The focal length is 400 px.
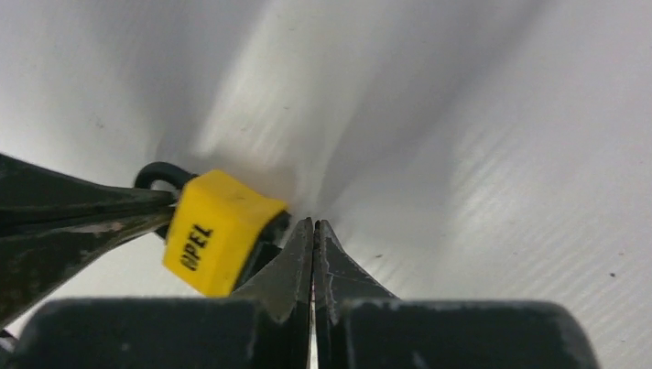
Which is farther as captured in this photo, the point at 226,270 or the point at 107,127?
the point at 107,127

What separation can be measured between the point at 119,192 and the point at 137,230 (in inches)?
0.55

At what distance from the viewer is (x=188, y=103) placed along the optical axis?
162 millimetres

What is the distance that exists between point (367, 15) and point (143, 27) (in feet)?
0.297

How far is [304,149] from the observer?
0.157 meters

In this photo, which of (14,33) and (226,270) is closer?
(226,270)

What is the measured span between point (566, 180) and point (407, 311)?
132 millimetres

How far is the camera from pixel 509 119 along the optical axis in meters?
0.139

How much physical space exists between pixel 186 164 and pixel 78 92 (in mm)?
59

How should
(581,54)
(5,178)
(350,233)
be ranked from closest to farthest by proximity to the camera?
(5,178) → (581,54) → (350,233)

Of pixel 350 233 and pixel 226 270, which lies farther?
pixel 350 233

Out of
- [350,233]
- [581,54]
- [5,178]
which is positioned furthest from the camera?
[350,233]

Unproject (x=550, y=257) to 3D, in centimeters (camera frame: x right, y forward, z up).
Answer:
(8.3, 14.8, -2.7)

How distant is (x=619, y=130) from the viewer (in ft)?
0.437

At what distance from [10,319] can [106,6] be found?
131mm

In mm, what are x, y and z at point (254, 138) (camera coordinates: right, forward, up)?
(-29, 160, 19)

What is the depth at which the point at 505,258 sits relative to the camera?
151mm

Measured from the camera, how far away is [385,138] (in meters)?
0.149

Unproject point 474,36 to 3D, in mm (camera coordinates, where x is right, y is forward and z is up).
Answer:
(51, 135, 50)

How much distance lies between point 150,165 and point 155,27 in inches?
2.21

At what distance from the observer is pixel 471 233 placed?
15.2cm

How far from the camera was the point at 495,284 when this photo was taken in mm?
155

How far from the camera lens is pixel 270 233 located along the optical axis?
14.8 centimetres
